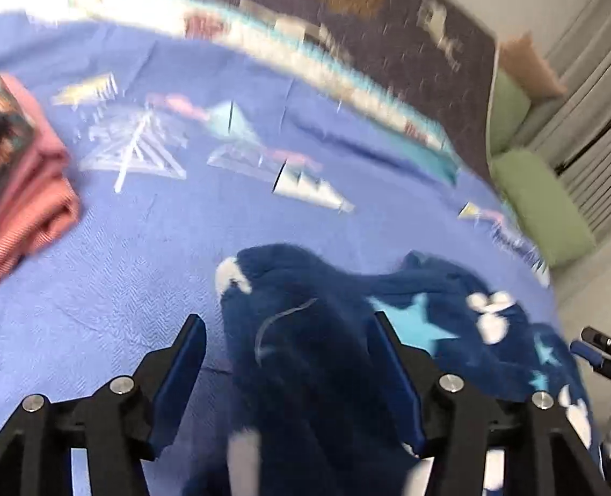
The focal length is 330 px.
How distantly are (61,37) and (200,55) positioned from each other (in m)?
0.244

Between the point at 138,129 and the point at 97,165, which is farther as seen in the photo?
the point at 138,129

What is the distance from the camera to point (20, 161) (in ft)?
0.415

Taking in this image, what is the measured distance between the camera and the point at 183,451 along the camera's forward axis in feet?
0.392

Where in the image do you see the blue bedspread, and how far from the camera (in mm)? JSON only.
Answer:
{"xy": [143, 263], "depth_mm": 174}

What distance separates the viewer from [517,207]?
3.492 feet

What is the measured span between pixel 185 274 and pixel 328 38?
781 millimetres

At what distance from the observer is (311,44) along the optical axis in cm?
66.1

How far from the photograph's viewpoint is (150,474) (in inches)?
4.17

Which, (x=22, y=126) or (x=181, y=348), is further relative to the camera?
(x=22, y=126)

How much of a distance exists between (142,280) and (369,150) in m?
0.462

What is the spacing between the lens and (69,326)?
0.442 ft

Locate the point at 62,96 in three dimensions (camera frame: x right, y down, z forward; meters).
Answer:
(-0.276, -0.171, 0.269)

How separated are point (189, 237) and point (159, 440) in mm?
152

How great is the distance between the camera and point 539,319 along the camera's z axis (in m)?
0.431

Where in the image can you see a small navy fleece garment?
[309, 370]

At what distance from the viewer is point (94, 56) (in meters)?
0.343

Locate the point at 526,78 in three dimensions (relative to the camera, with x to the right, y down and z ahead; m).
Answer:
(1.006, -0.742, 1.075)

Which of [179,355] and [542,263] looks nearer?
[179,355]
